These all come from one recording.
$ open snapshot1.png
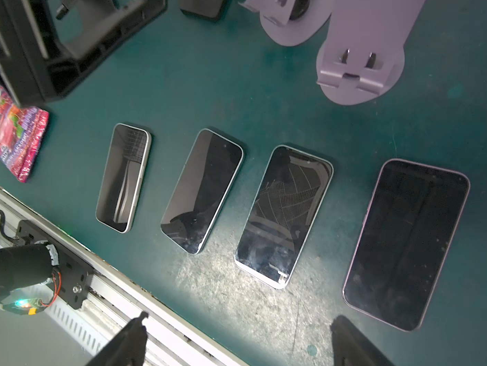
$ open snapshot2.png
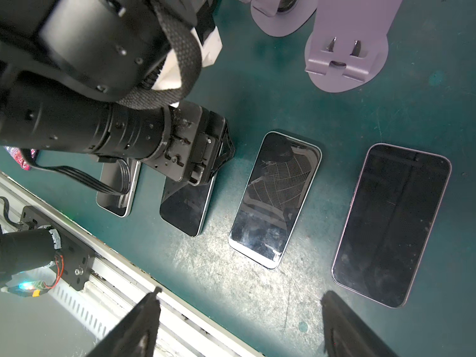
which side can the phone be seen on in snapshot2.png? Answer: Right
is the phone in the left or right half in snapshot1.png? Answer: Right
